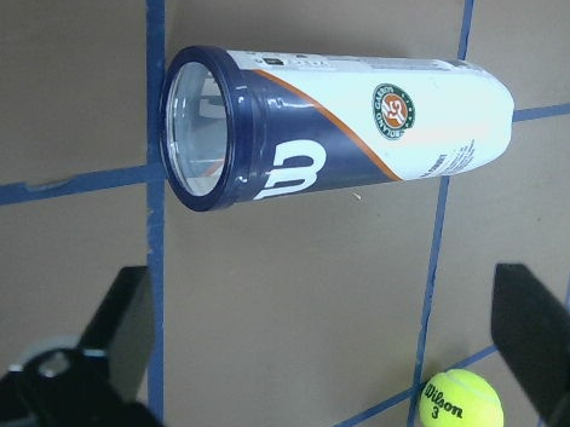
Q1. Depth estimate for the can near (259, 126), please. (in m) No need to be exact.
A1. In this image, the depth of the can near (259, 126) is roughly 0.24m.

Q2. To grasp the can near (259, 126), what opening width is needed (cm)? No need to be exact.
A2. To grasp the can near (259, 126), the gripper must open about 7cm.

